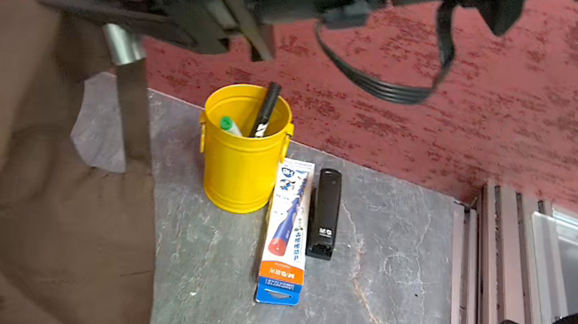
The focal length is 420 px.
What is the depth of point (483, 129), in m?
0.55
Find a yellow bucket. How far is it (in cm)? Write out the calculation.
Pixel: (240, 159)
Opposite edges: (220, 207), (259, 87)
Apparent span = sqrt((259 - 220)**2 + (207 - 87)**2) = 126 px
Actual span ~ 14.4 cm
Distance = focal length * actual span / apparent span = 420 * 14.4 / 126 = 48.0 cm
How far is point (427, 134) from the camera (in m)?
0.59
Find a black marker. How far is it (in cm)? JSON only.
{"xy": [273, 91], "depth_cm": 47.2}
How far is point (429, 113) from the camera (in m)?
0.57
